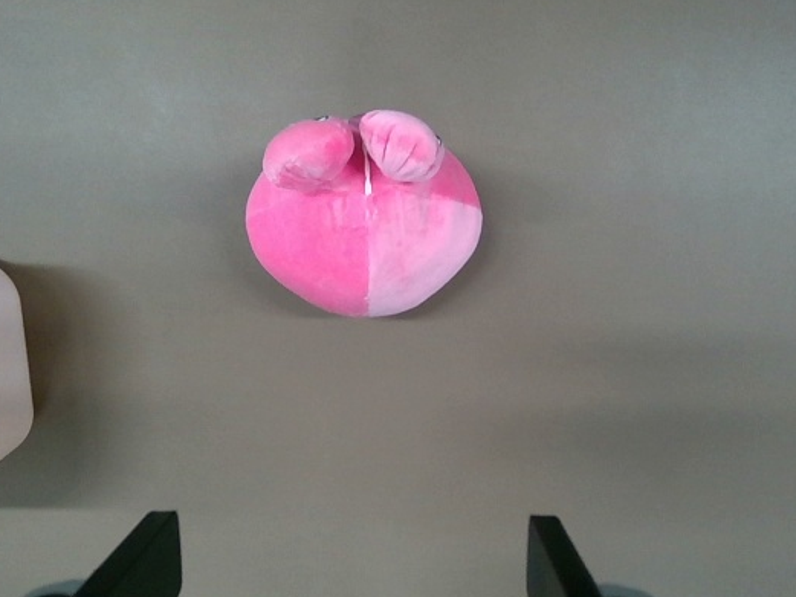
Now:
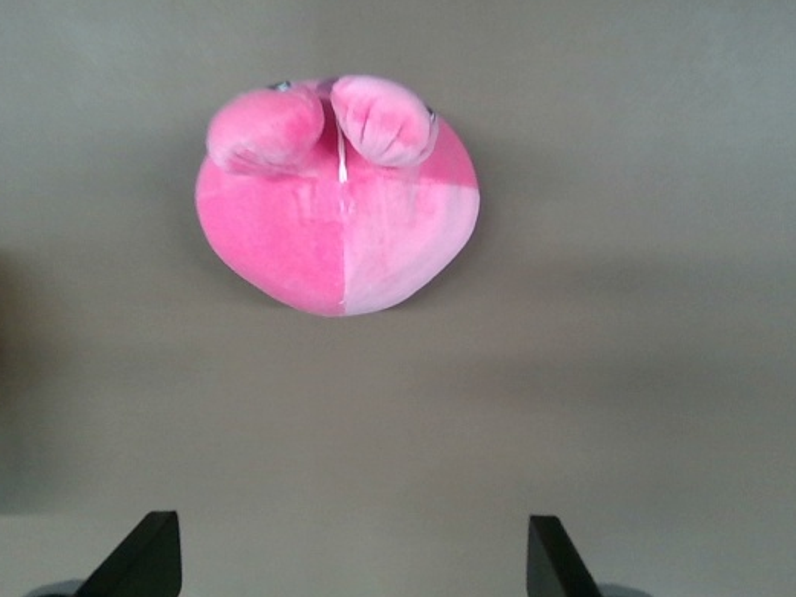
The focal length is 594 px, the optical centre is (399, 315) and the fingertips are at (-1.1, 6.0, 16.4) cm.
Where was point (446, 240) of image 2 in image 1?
[454, 248]
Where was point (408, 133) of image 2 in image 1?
[420, 151]
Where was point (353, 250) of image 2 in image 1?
[376, 251]
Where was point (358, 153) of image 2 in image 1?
[380, 170]
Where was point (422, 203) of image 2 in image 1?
[433, 215]
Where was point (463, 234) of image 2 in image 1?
[469, 245]
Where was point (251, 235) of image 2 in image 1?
[292, 242]
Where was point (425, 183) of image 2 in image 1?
[435, 199]
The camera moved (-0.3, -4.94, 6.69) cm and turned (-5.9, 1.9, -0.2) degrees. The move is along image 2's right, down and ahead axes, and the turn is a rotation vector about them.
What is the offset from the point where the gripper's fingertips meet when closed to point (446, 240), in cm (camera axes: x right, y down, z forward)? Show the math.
In image 1: (454, 248)
Lens distortion: small
Corrected for the turn = (454, 248) rotated by (5.9, -1.9, 0.2) degrees = (435, 186)
Parallax in y = 186 - 240 = -54 px
Pixels from centre = 186 - 315 = -129 px
Depth = (focal length × move down - pixels from centre × move ahead) / parallax = (594 × (-4.94) - (-129) × 6.69) / (-54) = (-2934.36 - (-863.01)) / (-54) = -2071.35 / (-54) = 38.4 cm
Right of the camera = (x - centre x) × depth / focal length = (446 - 399) × 38.4 / 594 = 3.0 cm
Down from the camera = (y - centre y) × depth / focal length = (240 - 315) × 38.4 / 594 = -4.8 cm
Offset = (right, down, depth) - fingertips = (3.0, -4.8, 38.4) - (-1.1, 6.0, 16.4) = (4.1, -10.8, 22.0) cm
If I closed now, would that point be between the fingertips? no
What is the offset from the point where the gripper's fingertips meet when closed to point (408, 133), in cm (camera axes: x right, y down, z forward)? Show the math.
In image 1: (420, 151)
Lens distortion: small
Corrected for the turn = (420, 151) rotated by (5.9, -1.9, 0.2) degrees = (401, 83)
Parallax in y = 83 - 133 = -50 px
Pixels from centre = 83 - 315 = -232 px
Depth = (focal length × move down - pixels from centre × move ahead) / parallax = (594 × (-4.94) - (-232) × 6.69) / (-50) = (-2934.36 - (-1552.08)) / (-50) = -1382.28 / (-50) = 27.6 cm
Right of the camera = (x - centre x) × depth / focal length = (408 - 399) × 27.6 / 594 = 0.4 cm
Down from the camera = (y - centre y) × depth / focal length = (133 - 315) × 27.6 / 594 = -8.5 cm
Offset = (right, down, depth) - fingertips = (0.4, -8.5, 27.6) - (-1.1, 6.0, 16.4) = (1.5, -14.5, 11.2) cm
If I closed now, would that point be between the fingertips? no
